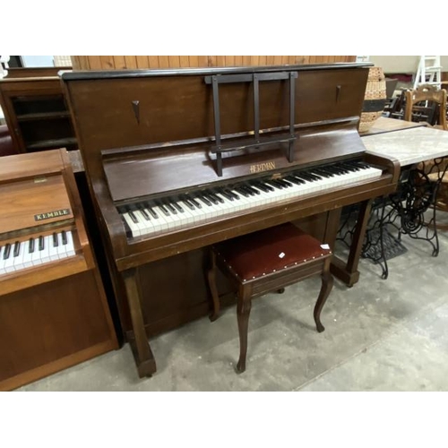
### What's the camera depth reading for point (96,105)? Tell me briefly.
Somewhere near 153 centimeters.

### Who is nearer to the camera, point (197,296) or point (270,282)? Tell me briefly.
Point (270,282) is nearer.

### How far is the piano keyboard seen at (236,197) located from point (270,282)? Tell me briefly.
roughly 40 centimeters

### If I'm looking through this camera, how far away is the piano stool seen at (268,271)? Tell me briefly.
It's 175 centimeters away.

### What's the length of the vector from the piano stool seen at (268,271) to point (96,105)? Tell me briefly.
Around 96 centimeters.

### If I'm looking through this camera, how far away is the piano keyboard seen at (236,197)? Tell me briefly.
Somewhere near 173 centimeters.

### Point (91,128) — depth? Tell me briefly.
156 centimeters.

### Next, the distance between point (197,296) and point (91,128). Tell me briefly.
Estimated: 103 centimeters.

